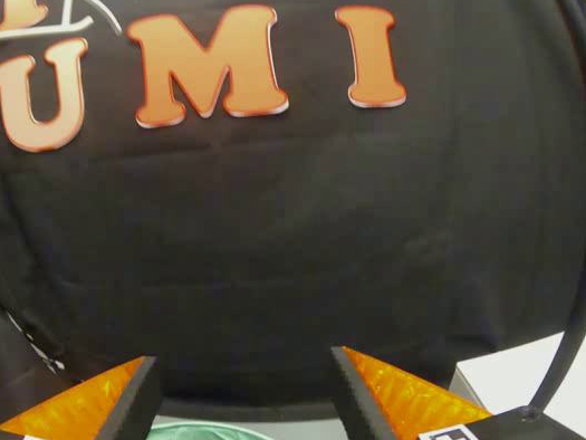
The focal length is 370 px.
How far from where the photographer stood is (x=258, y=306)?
1.02 meters

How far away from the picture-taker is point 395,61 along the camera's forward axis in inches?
33.85

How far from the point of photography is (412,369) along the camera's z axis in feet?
3.88

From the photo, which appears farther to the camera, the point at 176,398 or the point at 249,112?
the point at 176,398

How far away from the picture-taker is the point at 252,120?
2.762 feet

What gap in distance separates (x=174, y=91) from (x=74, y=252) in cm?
58.3

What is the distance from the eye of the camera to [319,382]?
117.7cm

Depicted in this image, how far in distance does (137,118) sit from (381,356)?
1.13 meters

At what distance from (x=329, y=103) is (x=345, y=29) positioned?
0.24m

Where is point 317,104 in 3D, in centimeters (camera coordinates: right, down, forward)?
(6.9, -32.6, 85.6)

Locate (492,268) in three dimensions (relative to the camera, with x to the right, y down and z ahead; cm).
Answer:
(68.9, 18.8, 108.1)

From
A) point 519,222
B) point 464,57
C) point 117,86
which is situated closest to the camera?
point 117,86

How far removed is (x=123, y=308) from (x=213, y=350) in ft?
1.06

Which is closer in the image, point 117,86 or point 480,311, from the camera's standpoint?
point 117,86

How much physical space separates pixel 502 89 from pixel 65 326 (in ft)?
5.42

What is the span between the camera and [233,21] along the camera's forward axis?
0.76 meters

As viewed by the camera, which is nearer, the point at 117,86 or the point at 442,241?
the point at 117,86

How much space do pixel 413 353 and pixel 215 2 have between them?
1.38 meters

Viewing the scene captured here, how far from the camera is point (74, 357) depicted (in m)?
0.98

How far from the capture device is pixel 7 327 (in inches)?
33.05

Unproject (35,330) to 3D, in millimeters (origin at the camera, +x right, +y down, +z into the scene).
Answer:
(-815, 423, 889)

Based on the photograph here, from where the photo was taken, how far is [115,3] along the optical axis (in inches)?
26.94

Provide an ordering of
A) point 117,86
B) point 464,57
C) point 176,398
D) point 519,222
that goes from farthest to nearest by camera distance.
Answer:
point 176,398
point 519,222
point 464,57
point 117,86
